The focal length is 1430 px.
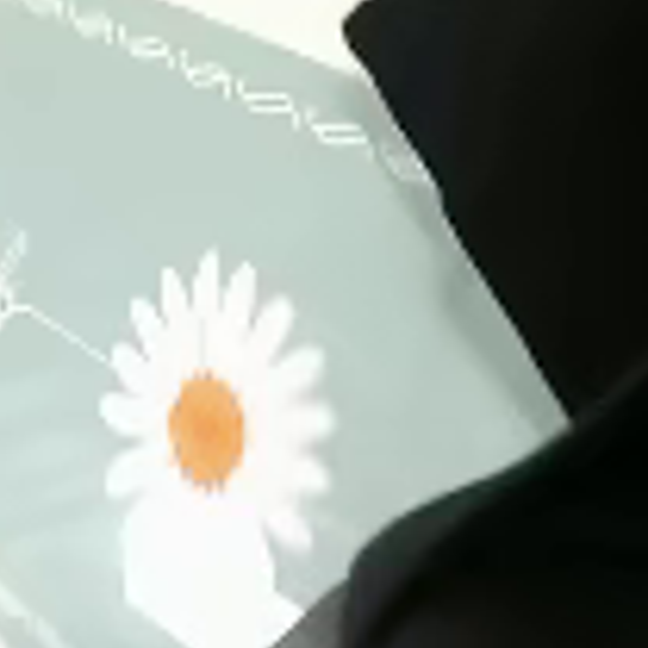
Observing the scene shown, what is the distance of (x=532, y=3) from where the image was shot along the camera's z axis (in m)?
0.41

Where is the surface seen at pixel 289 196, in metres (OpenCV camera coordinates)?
(-0.012, -0.044, 0.493)

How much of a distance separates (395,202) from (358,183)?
0.02 m

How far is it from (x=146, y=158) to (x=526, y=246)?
0.636 feet

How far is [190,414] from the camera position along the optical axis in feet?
1.73

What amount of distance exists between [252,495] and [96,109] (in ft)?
0.57

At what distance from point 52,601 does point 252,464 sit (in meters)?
0.14

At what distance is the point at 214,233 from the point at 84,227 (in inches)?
3.16

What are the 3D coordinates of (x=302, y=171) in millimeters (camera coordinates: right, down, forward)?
(-7, -52, 489)

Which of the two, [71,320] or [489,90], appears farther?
[71,320]

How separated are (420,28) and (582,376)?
12.2cm

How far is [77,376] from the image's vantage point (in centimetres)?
57.8

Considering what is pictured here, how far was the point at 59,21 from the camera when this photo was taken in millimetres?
591

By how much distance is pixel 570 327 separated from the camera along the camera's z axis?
15.65 inches

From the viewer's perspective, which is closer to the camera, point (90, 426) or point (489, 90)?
point (489, 90)

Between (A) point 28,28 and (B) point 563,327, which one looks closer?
(B) point 563,327

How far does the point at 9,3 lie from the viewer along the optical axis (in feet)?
2.02

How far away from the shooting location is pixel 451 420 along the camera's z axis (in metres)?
0.44

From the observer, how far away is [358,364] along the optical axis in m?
0.47

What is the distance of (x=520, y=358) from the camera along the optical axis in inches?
16.58

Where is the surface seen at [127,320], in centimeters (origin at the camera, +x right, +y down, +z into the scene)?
(-7.6, -0.1, 55.7)
